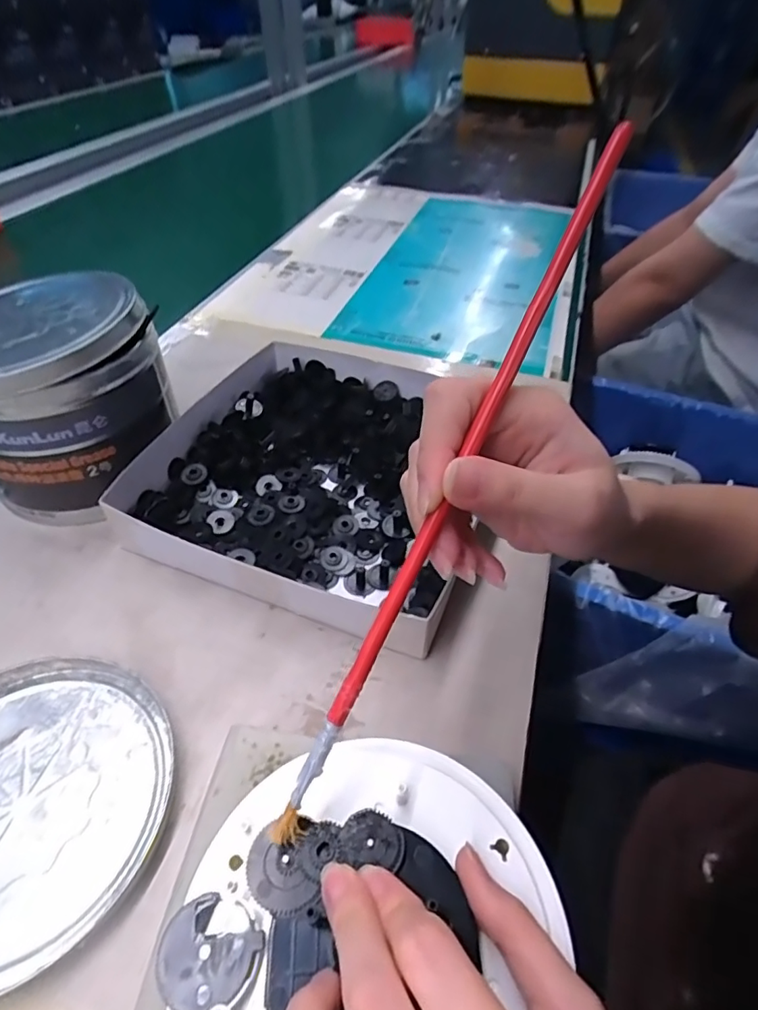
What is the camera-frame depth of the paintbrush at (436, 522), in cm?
17.2
